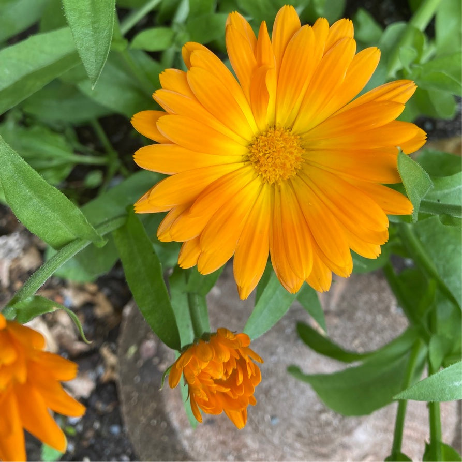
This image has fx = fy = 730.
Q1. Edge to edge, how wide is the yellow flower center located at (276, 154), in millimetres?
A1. 14 millimetres wide.

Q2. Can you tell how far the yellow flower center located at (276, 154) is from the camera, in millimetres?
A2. The camera is 181 millimetres from the yellow flower center located at (276, 154).

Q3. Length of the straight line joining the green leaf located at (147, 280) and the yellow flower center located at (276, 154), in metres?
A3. That's roughly 0.045 metres.

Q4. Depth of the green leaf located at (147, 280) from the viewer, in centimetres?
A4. Estimated at 17.5 centimetres.

